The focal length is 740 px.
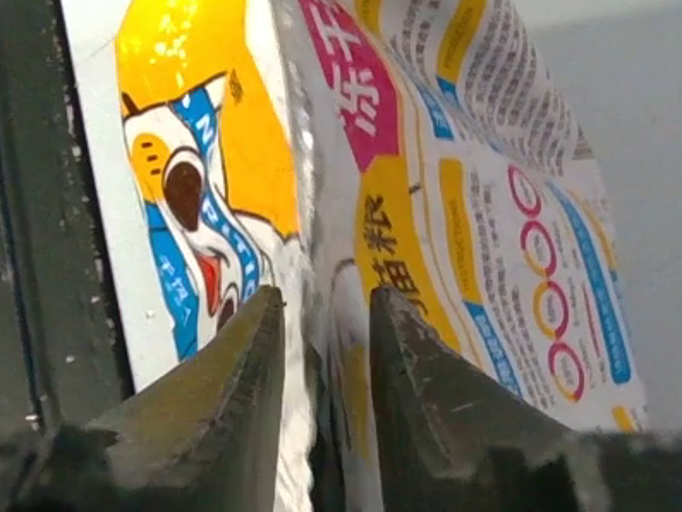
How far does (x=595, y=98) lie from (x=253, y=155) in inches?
10.10

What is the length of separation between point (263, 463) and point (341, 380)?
2.9 centimetres

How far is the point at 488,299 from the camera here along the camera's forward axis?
0.198m

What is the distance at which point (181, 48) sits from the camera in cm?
20.5

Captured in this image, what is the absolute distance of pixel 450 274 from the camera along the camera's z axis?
7.43 inches

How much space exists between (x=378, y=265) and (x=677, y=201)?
258 mm

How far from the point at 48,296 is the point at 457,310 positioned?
1.122 ft

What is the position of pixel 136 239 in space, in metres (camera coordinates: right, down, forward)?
(-0.124, -0.010, 0.446)

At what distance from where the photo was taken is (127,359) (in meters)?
0.445

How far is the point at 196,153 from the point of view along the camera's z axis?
0.210 meters

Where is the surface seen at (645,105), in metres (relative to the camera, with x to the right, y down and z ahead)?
(0.155, -0.077, 0.375)

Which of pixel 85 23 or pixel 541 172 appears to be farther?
pixel 85 23

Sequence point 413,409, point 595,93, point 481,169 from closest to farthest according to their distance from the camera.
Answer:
1. point 413,409
2. point 481,169
3. point 595,93

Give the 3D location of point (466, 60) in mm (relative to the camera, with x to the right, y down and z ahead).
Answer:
(40, -62, 234)

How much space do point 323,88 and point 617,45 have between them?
10.79 inches

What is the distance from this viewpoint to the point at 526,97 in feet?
0.833

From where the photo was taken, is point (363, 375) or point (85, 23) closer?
point (363, 375)

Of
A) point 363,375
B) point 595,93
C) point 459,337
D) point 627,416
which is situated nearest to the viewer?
point 363,375

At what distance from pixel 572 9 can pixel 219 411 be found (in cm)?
36.4

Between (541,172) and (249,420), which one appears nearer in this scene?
(249,420)

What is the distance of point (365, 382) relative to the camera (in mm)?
144

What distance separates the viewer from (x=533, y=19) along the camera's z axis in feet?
1.297

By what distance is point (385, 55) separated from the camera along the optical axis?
19.7 cm
